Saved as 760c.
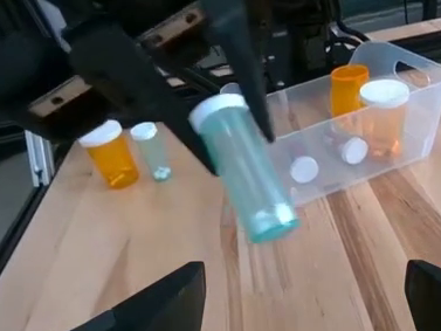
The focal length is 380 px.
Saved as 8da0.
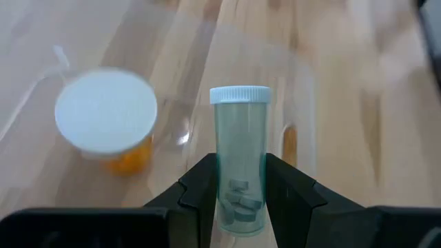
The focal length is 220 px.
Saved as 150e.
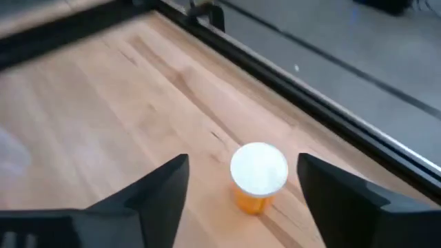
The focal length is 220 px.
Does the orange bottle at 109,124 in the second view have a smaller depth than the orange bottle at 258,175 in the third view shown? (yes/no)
Yes.
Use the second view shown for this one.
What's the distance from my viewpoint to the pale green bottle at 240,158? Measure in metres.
0.091 m.
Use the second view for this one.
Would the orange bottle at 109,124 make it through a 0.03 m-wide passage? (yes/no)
No.
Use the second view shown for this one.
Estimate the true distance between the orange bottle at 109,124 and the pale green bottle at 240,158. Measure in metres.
0.067 m.
